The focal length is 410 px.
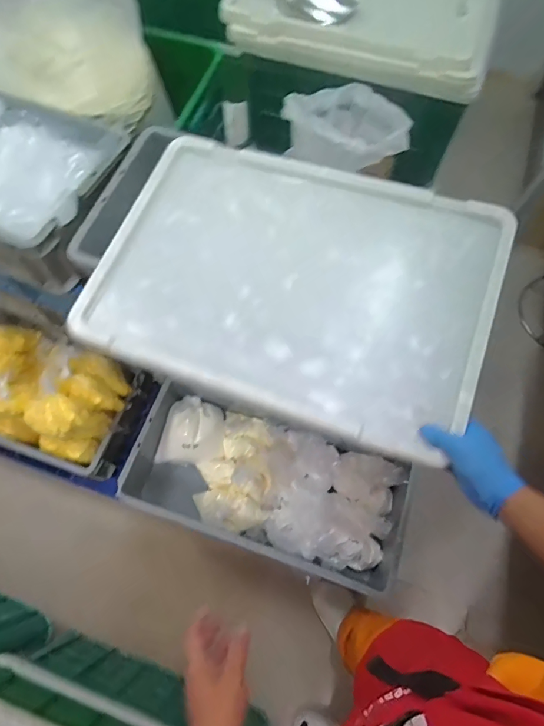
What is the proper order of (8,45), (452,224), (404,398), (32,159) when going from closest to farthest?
(404,398)
(452,224)
(32,159)
(8,45)

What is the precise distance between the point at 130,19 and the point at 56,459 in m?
1.16

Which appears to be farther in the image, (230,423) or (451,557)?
(451,557)

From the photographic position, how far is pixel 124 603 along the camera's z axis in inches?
44.04

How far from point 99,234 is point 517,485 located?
0.77 meters

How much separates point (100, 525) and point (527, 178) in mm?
2421

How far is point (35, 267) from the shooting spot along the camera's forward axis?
0.77m

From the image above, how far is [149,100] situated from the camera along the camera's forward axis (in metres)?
1.10

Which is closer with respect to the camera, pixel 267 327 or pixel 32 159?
pixel 267 327

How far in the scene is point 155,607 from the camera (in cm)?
112.3

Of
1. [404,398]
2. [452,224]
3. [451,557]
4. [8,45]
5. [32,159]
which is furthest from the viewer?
[451,557]

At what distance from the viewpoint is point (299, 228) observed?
0.70 metres

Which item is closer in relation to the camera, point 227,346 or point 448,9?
point 227,346

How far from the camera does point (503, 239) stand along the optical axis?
63.6 centimetres

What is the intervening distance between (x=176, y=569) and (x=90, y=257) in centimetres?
90.9

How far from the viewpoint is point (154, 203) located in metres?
0.73

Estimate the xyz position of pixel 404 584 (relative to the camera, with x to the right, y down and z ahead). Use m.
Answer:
(0.427, 0.714, 1.326)

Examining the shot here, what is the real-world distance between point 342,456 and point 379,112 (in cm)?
81.1

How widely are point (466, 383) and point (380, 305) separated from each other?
0.576ft

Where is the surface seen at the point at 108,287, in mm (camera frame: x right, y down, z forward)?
(-268, -123, 673)

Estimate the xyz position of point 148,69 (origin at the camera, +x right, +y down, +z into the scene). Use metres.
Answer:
(-0.322, -0.761, 1.067)

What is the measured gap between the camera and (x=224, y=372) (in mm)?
626

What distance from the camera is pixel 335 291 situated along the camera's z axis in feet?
2.21
